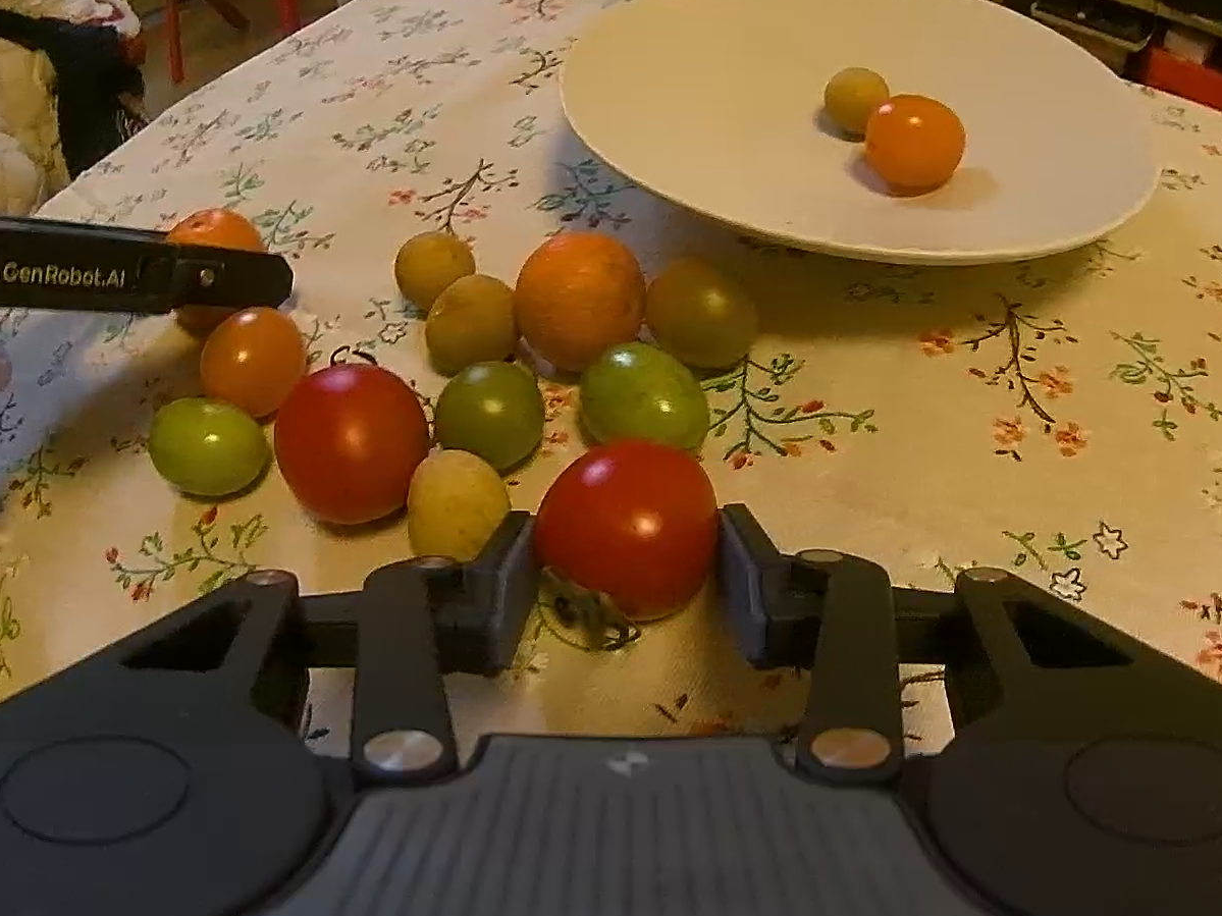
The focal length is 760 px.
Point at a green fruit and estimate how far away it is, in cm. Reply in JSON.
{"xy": [491, 412], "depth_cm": 17.3}
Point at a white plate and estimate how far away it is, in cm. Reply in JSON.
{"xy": [695, 90], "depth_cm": 27.3}
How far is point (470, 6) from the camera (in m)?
0.428
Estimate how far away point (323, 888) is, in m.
0.038
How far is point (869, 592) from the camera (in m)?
0.088
